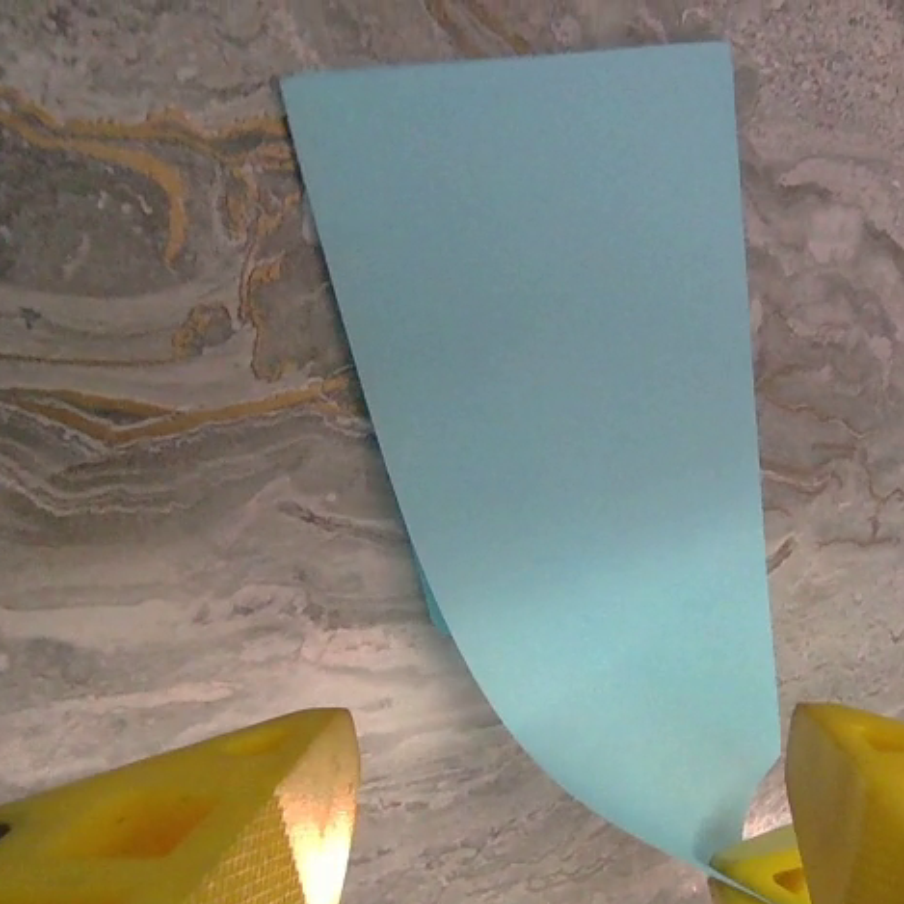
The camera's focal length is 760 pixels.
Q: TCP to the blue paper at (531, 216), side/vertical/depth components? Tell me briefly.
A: Move the gripper 8mm left, 52mm up and 83mm forward.
